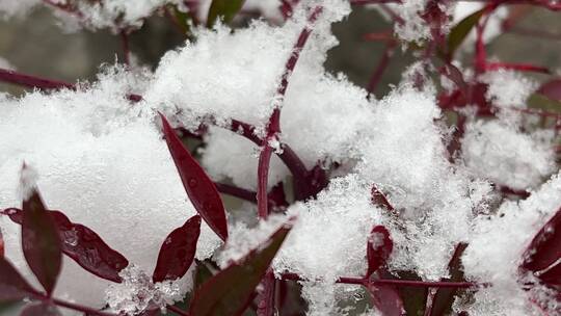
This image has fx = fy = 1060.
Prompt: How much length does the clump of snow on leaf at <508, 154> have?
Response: 33 mm

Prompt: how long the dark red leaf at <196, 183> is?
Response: 36 mm

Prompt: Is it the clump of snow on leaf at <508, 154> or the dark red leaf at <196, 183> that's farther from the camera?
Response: the clump of snow on leaf

